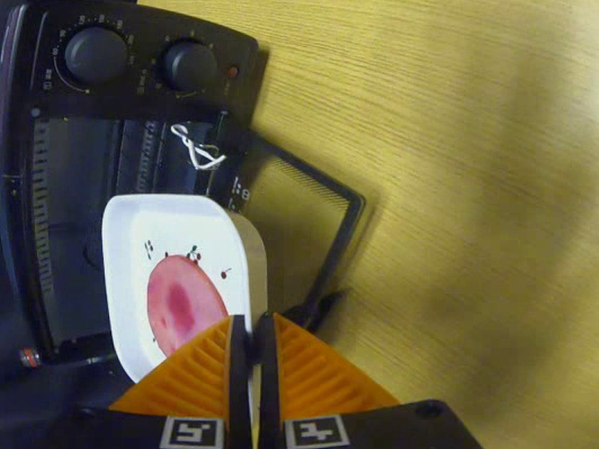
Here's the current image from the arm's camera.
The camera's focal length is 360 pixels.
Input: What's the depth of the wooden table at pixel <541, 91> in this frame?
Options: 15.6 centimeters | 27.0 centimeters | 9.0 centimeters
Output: 15.6 centimeters
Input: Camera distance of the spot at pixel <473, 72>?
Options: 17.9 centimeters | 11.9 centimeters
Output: 17.9 centimeters
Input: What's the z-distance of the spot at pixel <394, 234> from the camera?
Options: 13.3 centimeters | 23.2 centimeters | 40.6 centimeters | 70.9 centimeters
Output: 23.2 centimeters
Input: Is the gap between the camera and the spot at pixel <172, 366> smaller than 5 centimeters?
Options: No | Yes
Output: No
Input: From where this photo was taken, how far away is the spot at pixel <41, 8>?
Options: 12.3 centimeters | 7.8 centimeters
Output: 12.3 centimeters
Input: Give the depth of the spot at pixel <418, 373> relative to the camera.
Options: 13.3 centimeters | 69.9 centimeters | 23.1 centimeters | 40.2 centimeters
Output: 23.1 centimeters
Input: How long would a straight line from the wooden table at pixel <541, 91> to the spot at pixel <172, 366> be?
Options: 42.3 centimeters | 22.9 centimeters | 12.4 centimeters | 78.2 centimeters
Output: 22.9 centimeters
